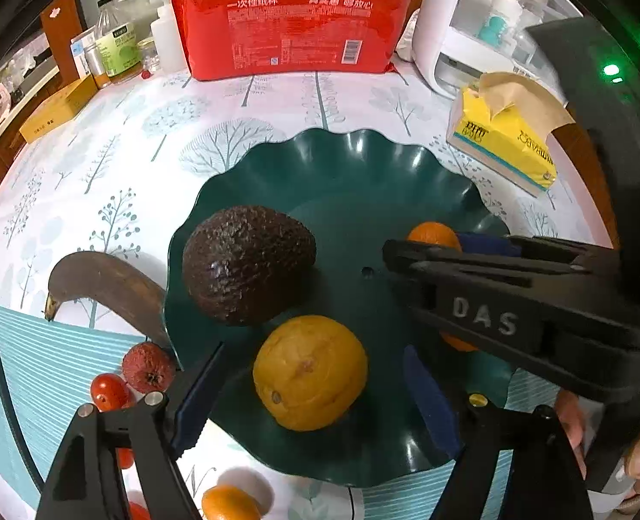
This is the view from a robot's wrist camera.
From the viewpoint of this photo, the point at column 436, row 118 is 27.2 cm away.
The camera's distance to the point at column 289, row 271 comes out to 12.1 cm.
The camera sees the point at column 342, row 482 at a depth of 9.5 cm.
